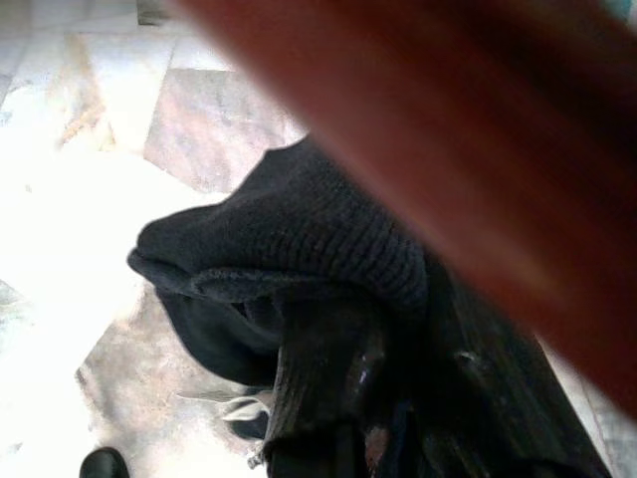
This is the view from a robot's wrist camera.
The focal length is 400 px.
Which object lies further away from the lens, the spot at (389, 131) or the spot at (240, 91)?

The spot at (240, 91) lies farther out.

Find the distance between the dark knitted cloth near (299, 239) and the camera.

Approximately 62 mm.

distance the spot at (206, 290) and the spot at (389, 131)

They're about 48 mm apart.

Which of these is closer to the viewer: the spot at (14, 256) or the spot at (246, 251)?

The nearer one is the spot at (246, 251).

How far is the spot at (481, 137) from where the picture was taken?

Looks like 80 mm.

please estimate depth for the spot at (206, 290)

The depth is 74 mm.

From this vantage point, how far off is the spot at (184, 454)?

Somewhere near 624 mm.

